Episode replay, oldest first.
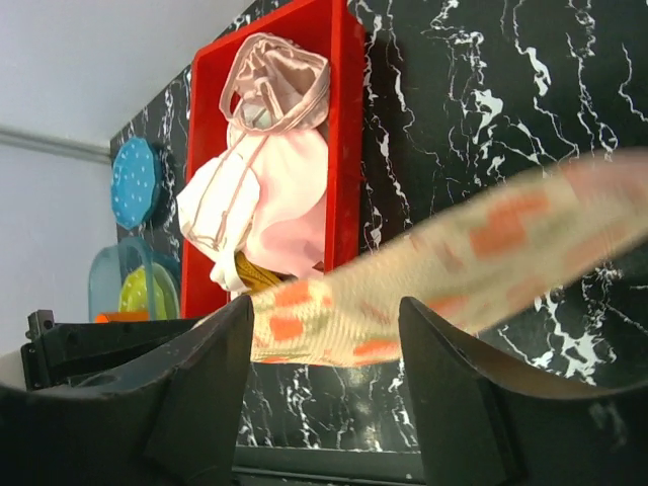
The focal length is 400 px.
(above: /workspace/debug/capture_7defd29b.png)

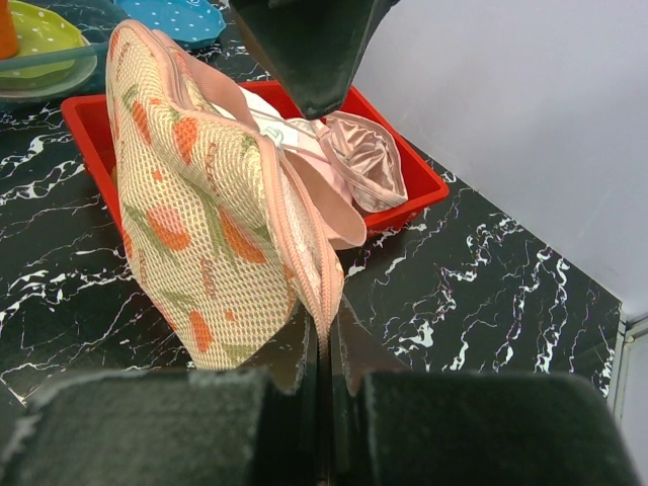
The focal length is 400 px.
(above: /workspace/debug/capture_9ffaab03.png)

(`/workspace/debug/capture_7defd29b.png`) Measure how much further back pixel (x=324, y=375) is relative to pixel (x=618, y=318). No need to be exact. roughly 19 cm
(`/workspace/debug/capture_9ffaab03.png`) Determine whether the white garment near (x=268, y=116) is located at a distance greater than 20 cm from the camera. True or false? true
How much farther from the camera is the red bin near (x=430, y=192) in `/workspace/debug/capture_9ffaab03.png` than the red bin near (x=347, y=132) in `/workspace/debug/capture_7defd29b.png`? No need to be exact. 13 cm
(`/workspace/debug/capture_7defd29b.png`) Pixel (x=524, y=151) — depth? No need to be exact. roughly 39 cm
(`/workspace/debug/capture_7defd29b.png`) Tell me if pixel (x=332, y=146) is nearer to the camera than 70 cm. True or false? true
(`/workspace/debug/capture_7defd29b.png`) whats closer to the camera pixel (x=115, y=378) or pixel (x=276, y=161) pixel (x=115, y=378)
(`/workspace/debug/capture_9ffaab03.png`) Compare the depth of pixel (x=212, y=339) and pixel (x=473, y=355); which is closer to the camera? pixel (x=212, y=339)
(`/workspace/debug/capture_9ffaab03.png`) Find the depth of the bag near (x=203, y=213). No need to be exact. roughly 17 cm
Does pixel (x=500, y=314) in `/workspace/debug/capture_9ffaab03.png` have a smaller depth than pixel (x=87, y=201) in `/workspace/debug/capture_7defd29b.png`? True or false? true
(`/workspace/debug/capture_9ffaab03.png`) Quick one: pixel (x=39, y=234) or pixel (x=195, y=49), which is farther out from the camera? pixel (x=195, y=49)
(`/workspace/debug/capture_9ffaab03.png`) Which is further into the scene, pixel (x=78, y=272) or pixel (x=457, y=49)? pixel (x=457, y=49)
